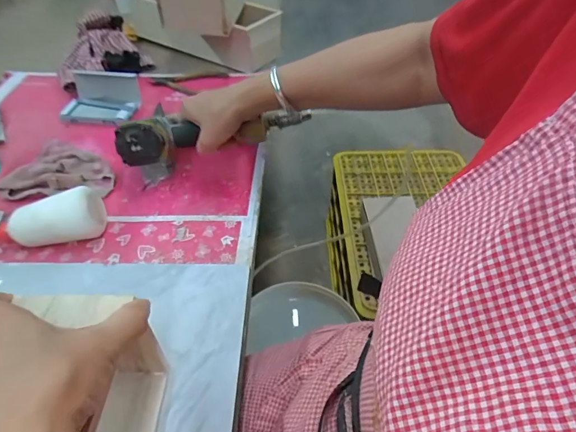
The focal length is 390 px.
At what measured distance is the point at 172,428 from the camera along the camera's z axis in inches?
13.48

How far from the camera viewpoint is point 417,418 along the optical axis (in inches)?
6.51

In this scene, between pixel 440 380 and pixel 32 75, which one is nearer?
pixel 440 380

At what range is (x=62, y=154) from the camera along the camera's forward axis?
23.40 inches

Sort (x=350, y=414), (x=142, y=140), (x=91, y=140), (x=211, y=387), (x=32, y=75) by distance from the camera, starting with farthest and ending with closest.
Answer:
(x=32, y=75) > (x=91, y=140) > (x=142, y=140) > (x=211, y=387) > (x=350, y=414)

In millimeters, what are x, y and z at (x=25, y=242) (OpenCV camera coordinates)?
(-322, 33, 485)

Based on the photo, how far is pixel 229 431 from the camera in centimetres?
33.9

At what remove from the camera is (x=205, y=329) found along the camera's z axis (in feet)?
1.321

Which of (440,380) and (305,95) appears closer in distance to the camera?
(440,380)

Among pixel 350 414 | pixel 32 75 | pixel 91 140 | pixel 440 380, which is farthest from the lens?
pixel 32 75

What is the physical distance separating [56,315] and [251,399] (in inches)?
9.78

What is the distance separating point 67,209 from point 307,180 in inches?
51.73

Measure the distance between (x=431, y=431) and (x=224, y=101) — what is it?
0.411 m

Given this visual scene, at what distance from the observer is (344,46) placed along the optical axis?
0.417m

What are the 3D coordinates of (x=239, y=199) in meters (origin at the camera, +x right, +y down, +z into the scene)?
(-0.067, -0.024, 0.549)

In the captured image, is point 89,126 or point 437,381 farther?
point 89,126

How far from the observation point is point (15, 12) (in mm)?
1141

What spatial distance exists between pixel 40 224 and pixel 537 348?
518 mm

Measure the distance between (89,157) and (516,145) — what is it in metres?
0.578

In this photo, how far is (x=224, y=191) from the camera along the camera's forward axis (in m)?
0.560

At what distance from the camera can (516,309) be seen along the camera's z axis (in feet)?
0.520

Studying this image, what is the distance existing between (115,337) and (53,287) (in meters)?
0.242

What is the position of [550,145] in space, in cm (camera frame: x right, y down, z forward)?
(12.1, -3.2, 17.6)
